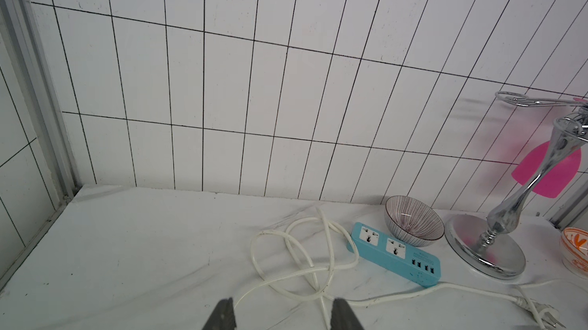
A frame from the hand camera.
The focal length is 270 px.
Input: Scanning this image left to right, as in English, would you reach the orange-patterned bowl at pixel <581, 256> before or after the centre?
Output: After
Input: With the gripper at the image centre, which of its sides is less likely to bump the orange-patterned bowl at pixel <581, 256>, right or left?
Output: Left
